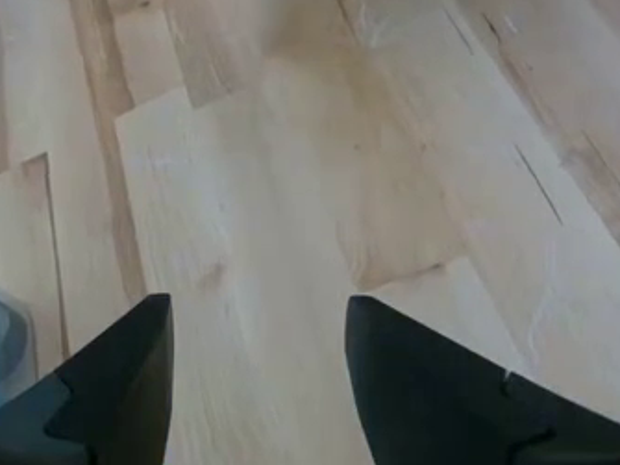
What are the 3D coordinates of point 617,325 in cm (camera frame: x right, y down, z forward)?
(10.0, 3.1, 21.9)

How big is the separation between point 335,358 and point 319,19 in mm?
171

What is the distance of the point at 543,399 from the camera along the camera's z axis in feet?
0.243

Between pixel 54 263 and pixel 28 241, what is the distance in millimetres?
24

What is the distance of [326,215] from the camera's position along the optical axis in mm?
260

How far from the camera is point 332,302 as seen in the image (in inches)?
9.62

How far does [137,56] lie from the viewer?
32.8 centimetres

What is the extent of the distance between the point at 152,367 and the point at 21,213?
10.27 inches

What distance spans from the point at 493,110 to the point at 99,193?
0.616 feet

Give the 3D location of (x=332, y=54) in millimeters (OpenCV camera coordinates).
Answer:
(10, -86, 294)

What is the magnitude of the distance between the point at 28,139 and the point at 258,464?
22.1cm

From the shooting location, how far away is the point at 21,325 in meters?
0.265

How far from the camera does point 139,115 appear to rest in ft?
1.014

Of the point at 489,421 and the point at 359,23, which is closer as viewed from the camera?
the point at 489,421

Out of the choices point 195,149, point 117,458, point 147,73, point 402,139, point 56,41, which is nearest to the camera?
point 117,458

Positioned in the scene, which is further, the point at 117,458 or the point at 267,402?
the point at 267,402

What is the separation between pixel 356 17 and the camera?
300 mm

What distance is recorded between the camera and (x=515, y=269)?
0.768 ft

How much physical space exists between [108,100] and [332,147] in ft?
0.439

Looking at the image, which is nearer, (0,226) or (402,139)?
(402,139)

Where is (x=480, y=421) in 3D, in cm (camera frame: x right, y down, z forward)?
(1.8, 2.0, 6.8)

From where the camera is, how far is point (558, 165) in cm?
24.6

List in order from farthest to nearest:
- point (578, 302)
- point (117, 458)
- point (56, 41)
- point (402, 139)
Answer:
point (56, 41) > point (402, 139) > point (578, 302) > point (117, 458)
